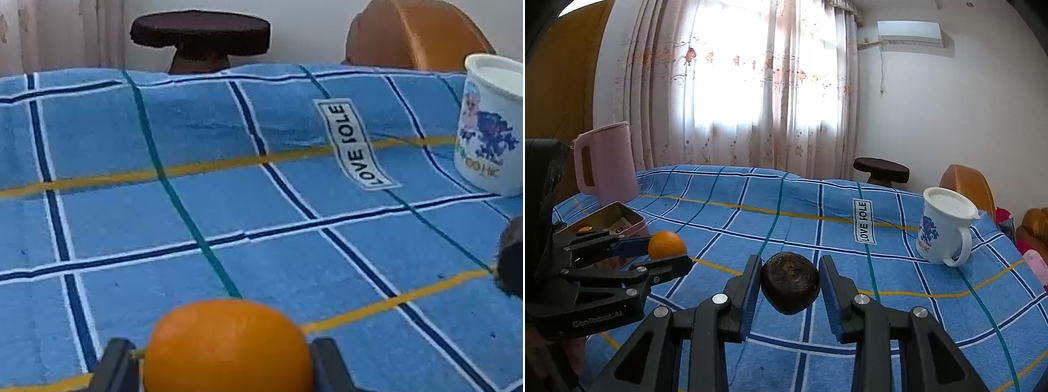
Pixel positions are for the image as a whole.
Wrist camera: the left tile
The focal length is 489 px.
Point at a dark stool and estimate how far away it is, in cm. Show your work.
Location: (199, 34)
Edge pixels: (132, 42), (270, 42)
Apparent size = 270 - 132 = 138 px
Physical size ≈ 57.9 cm
Depth = focal length · physical size / apparent size = 489 · 57.9 / 138 = 205.2 cm
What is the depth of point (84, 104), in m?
0.334
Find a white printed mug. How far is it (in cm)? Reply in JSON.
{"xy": [513, 132], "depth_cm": 32.5}
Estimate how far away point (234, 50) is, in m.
1.953
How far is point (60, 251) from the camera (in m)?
0.264
